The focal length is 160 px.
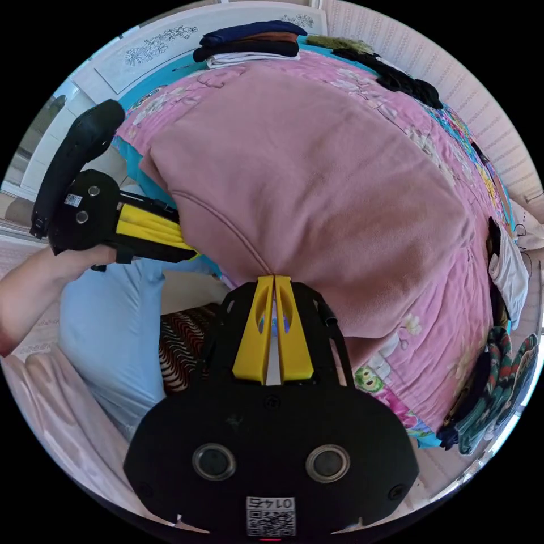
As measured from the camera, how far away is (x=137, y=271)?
0.240 meters
